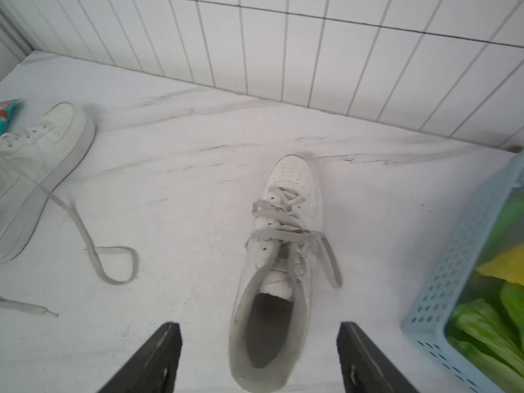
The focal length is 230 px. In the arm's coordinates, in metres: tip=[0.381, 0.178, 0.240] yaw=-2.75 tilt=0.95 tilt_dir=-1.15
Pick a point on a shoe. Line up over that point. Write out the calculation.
Shoe: at (289, 250)
Where the gripper would land: (265, 334)
Error right in the picture: about 0.025 m
Error up in the picture: about 0.071 m
Picture right, in the arm's axes = (cos(yaw), sin(yaw)) = (cos(-2.75), sin(-2.75)) = (-0.924, -0.382)
Picture up, in the arm's axes = (-sin(yaw), cos(yaw)) = (0.382, -0.924)
Move = error right * picture right + error up * picture up = 0.025 * (-0.924, -0.382) + 0.071 * (0.382, -0.924) = (0.004, -0.075) m
New position = tip + move = (0.381, 0.178) + (0.004, -0.075) = (0.385, 0.103) m
Length of the move = sqrt(0.004^2 + (-0.075)^2) = 0.075 m
Already lined up (within 0.02 m)? 0.075 >= 0.02, so no
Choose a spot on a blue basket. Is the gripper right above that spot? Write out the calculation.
Blue basket: at (506, 184)
Where the gripper would land: (265, 334)
Error right in the picture: about 0.290 m
Error up in the picture: about 0.150 m
Picture right, in the arm's axes = (cos(yaw), sin(yaw)) = (cos(-2.75), sin(-2.75)) = (-0.924, -0.382)
Picture up, in the arm's axes = (-sin(yaw), cos(yaw)) = (0.382, -0.924)
Move = error right * picture right + error up * picture up = 0.290 * (-0.924, -0.382) + 0.150 * (0.382, -0.924) = (-0.211, -0.249) m
New position = tip + move = (0.381, 0.178) + (-0.211, -0.249) = (0.170, -0.071) m
Length of the move = sqrt((-0.211)^2 + (-0.249)^2) = 0.326 m
Lined up (within 0.02 m)? 0.326 >= 0.02, so no
